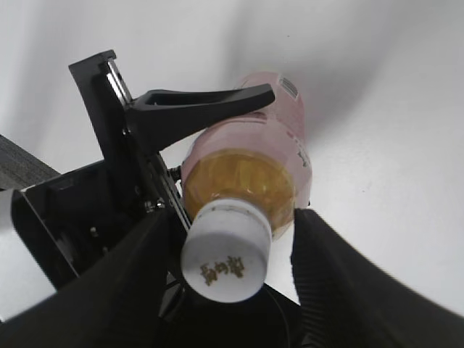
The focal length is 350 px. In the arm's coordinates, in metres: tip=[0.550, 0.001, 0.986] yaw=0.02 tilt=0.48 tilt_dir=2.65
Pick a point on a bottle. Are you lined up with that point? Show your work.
Bottle: at (250, 164)
Where the gripper would land: (230, 235)
Gap right in the image ~ -0.001 m
Gap up in the image ~ 0.021 m
Image right, in the arm's axes = (cos(yaw), sin(yaw)) = (cos(0.02), sin(0.02)) = (1.000, 0.020)
Image up, in the arm's axes = (-sin(yaw), cos(yaw)) = (-0.020, 1.000)
Move = gap right * image right + gap up * image up = -0.001 * (1.000, 0.020) + 0.021 * (-0.020, 1.000) = (-0.001, 0.021) m
Goal = tip + move = (0.550, 0.001) + (-0.001, 0.021) = (0.549, 0.022) m
Length of the move = sqrt((-0.001)**2 + 0.021**2) = 0.021 m
Lined up (within 0.02 m)? 0.021 >= 0.02, so no
